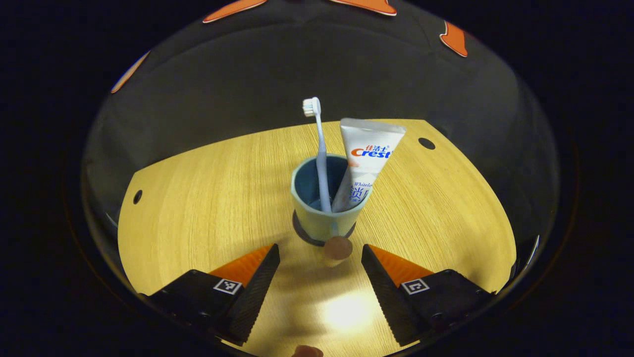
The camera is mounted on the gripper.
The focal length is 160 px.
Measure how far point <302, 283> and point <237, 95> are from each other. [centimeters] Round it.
43
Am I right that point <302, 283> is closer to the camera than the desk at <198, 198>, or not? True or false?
true
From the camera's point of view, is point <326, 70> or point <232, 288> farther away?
point <326, 70>
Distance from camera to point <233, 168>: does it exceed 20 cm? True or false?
true
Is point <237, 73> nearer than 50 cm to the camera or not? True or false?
true
